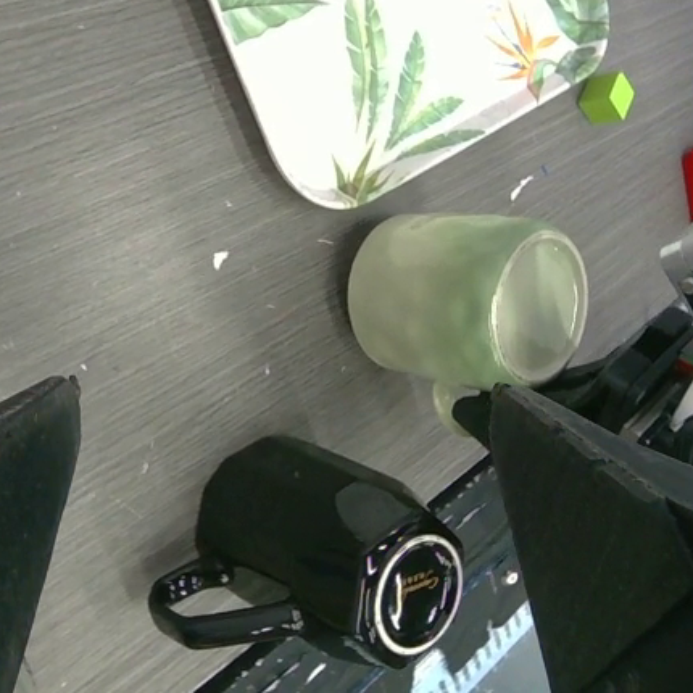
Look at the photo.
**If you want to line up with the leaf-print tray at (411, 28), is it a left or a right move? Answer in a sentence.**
Compared with the jaws, the leaf-print tray is off to the right.

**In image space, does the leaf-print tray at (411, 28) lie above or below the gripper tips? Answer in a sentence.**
In the 2D image, the leaf-print tray at (411, 28) is above the gripper tips.

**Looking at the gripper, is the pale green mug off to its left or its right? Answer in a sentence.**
Horizontally, the pale green mug is offset from the gripper to the right.

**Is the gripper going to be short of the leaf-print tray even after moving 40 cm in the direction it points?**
no

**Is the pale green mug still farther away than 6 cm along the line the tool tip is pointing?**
yes

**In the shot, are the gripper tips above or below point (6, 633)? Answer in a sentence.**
In the shot, the gripper tips are above point (6, 633).

